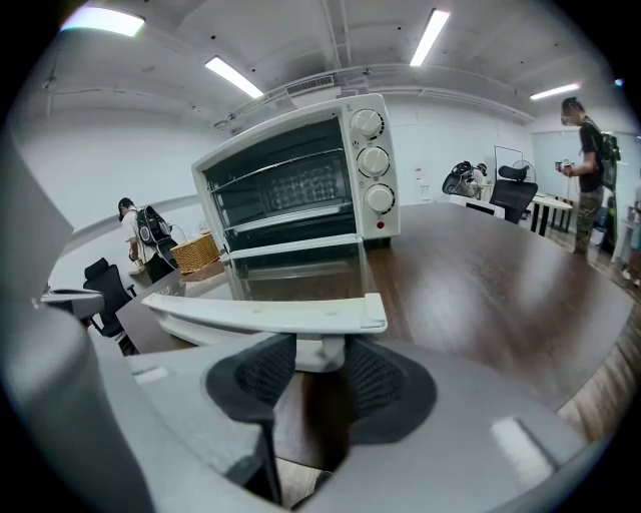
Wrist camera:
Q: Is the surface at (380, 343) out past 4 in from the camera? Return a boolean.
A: false
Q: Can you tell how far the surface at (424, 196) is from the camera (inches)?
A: approximately 116.0 in
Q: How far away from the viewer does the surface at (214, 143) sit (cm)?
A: approximately 243.5 cm
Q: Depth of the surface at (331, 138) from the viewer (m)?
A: approximately 0.252 m
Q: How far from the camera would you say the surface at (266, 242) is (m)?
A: approximately 0.343 m
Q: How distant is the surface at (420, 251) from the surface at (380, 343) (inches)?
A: approximately 8.6 in
